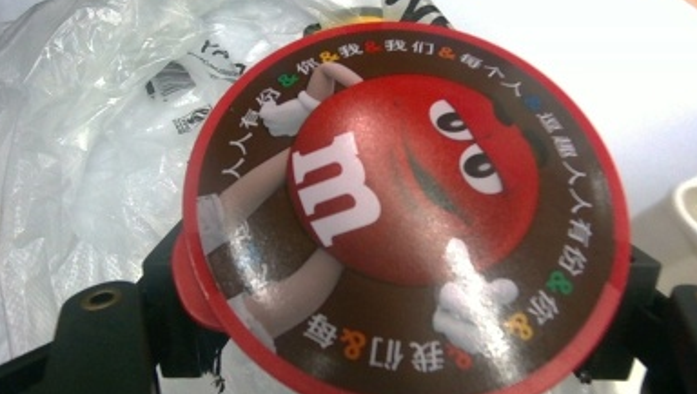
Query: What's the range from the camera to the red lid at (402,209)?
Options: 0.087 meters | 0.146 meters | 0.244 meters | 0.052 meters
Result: 0.052 meters
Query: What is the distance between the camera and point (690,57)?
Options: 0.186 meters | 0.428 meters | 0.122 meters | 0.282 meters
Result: 0.282 meters
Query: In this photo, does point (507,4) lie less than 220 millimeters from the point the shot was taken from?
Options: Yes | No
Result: No
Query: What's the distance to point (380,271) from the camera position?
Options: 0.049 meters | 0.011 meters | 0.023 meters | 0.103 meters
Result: 0.049 meters
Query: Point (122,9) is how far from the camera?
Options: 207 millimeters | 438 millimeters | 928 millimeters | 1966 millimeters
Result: 207 millimeters
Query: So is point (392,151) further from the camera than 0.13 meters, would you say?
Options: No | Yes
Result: No
